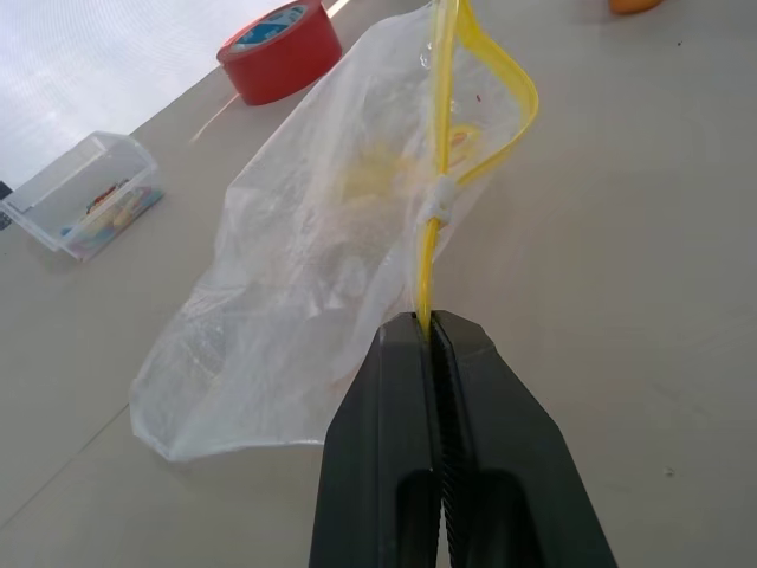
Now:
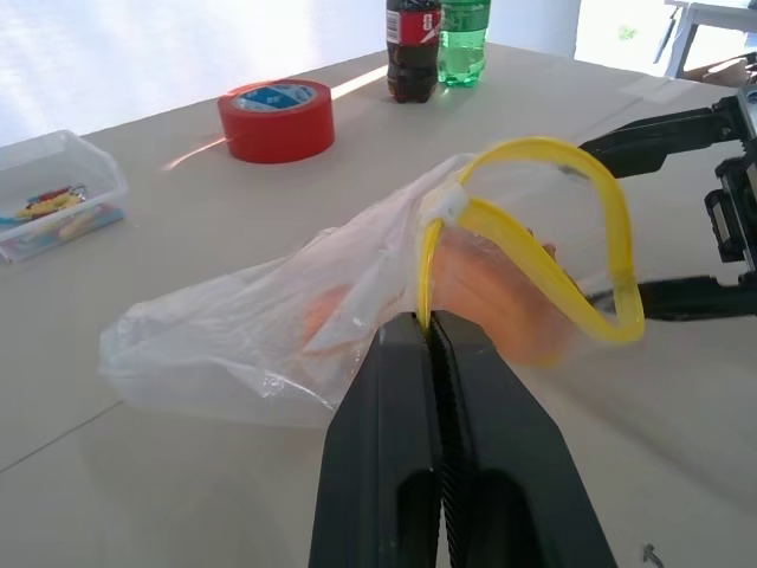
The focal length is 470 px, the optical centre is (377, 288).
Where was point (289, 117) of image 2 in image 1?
[282, 42]
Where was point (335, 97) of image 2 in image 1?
[336, 13]
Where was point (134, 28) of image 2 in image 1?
[138, 27]
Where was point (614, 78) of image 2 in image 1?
out of view
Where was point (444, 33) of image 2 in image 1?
out of view
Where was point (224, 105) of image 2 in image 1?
[223, 56]
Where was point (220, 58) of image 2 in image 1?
[225, 26]
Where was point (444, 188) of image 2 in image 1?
moved
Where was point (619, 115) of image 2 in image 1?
out of view
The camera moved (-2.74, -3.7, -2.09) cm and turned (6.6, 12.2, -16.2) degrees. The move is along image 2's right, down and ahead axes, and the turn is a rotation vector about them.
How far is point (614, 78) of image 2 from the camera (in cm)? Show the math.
Same point in image 1: out of view, so can't triangulate
Estimated depth ≈ 58.3 cm
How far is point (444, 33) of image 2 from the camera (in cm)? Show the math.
Same point in image 1: out of view, so can't triangulate
Estimated depth ≈ 54.0 cm
